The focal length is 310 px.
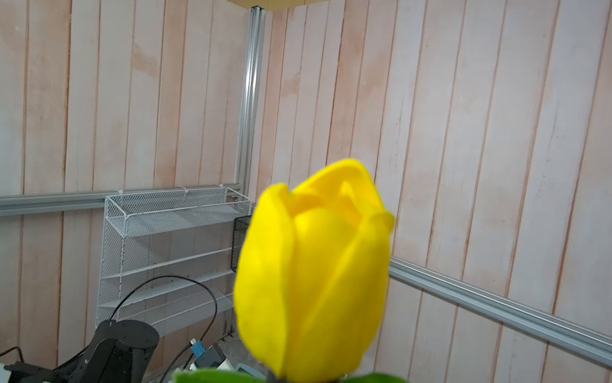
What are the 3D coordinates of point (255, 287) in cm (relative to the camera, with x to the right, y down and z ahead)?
(-1.1, 1.9, 7.2)

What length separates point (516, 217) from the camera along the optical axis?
0.558 metres

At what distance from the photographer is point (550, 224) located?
52.7 cm

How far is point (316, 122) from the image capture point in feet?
2.702

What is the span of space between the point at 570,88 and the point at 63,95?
942 millimetres

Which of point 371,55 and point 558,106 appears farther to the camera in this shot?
point 371,55

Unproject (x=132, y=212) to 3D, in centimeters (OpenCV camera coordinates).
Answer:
(-39.4, 4.2, 72.1)

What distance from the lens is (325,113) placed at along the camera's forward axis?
801 mm

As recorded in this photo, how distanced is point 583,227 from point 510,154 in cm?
14.6

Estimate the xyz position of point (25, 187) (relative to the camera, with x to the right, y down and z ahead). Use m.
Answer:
(-0.558, -0.010, 0.625)

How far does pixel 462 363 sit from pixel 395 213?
0.291 metres

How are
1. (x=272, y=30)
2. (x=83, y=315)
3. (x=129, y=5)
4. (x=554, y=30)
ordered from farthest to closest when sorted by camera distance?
(x=272, y=30) → (x=83, y=315) → (x=129, y=5) → (x=554, y=30)

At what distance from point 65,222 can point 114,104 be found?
0.263m

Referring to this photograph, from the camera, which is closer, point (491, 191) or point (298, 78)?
point (491, 191)

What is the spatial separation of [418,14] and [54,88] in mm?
764

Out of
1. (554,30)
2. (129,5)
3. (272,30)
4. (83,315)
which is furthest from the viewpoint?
(272,30)

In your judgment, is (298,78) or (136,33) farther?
(298,78)

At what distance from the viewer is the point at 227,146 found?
3.150 ft

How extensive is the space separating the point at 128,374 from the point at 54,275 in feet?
1.472

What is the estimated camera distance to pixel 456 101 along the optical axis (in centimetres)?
60.2

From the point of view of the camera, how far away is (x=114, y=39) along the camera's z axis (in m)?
0.681

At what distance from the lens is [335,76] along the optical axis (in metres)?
0.775

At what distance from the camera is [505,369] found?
58.9 centimetres
